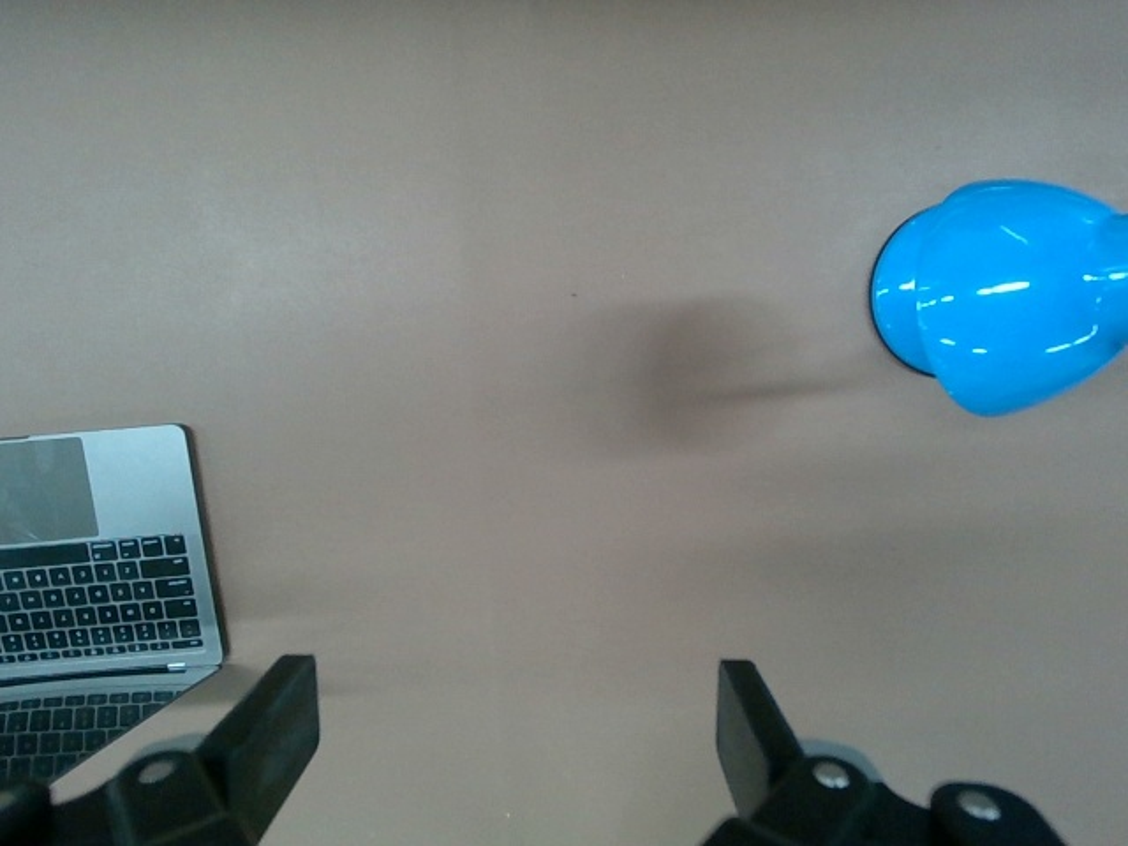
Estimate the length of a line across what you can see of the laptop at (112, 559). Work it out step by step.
True size ≈ 25.3 cm
Opposite edges: (112, 430), (112, 739)
Size in the image = 739 - 430 = 309 px
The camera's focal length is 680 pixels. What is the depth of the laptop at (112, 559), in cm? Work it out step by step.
Depth = focal length * true size / size in the image = 680 * 25.3 / 309 = 55.7 cm
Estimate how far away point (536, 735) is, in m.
0.60
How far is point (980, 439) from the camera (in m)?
0.57
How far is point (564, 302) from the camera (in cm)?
54.8
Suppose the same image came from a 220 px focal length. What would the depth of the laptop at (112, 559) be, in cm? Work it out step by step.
Depth = focal length * true size / size in the image = 220 * 25.3 / 309 = 18.0 cm
